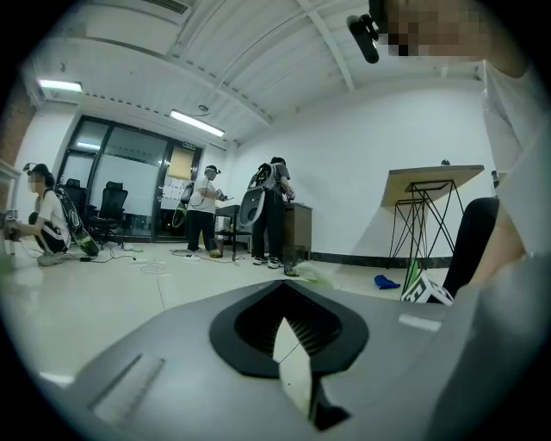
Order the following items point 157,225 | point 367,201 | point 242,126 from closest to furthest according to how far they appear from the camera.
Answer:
point 367,201 < point 157,225 < point 242,126

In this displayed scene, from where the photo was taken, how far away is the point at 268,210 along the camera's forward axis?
1484 millimetres

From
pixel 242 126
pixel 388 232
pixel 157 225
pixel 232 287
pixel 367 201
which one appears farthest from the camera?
pixel 242 126

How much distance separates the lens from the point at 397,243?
1124 mm

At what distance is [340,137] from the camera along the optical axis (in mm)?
1634

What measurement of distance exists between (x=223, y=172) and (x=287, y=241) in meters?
2.823

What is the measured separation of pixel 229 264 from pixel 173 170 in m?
2.901

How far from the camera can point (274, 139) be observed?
8.126 feet

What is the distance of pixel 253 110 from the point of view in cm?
216.2

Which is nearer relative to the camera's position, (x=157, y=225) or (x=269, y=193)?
(x=269, y=193)

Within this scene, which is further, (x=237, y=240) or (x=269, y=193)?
(x=237, y=240)

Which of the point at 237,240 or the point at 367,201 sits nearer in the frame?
the point at 367,201

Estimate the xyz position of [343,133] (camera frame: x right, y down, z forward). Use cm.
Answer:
(97.2, -124.9, 160.0)

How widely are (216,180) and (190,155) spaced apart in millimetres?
1002

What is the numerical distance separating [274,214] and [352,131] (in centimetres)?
165.5

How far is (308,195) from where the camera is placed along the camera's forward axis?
6.252 ft

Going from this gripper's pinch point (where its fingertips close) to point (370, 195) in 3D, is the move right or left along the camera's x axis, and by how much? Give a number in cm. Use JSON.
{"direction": "right", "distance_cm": 111.3}

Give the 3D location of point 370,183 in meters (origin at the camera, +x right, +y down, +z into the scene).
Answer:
(1.140, -0.436, 1.375)

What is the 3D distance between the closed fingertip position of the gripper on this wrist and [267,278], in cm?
107.0

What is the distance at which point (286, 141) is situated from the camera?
226.9 centimetres

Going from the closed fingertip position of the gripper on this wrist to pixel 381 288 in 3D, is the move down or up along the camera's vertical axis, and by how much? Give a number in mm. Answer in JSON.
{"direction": "down", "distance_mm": 453}

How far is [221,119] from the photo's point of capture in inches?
97.16

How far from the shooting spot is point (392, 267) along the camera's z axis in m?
1.124

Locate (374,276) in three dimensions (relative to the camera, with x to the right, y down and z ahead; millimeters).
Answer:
(875, 536, 967)

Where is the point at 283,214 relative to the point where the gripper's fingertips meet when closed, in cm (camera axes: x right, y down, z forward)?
(6.0, -10.5, 143.9)

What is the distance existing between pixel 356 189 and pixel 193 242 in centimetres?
253.7

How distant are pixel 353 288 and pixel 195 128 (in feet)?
13.585
